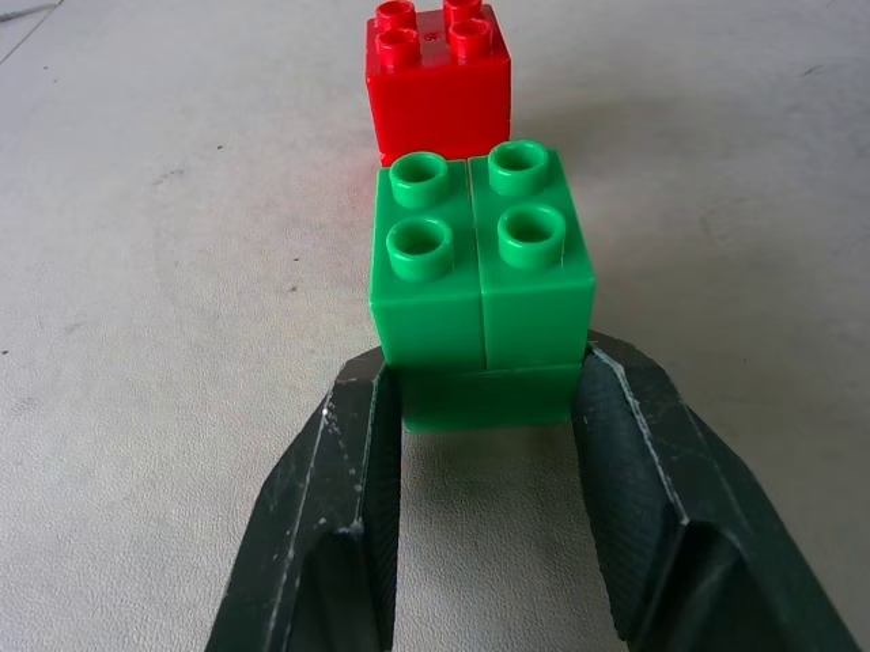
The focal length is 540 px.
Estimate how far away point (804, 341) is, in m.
0.106
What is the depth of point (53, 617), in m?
0.089
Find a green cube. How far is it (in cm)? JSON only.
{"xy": [424, 298], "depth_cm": 7.9}
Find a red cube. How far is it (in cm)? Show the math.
Pixel: (437, 64)
Endpoints: (368, 84), (508, 72)
Size in the image = √((508 − 368)² + (84 − 72)²) = 141 px
Real size ≈ 3.2 cm
Depth = focal length × real size / size in the image = 540 × 3.2 / 141 = 12.3 cm
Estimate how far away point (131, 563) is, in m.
0.094
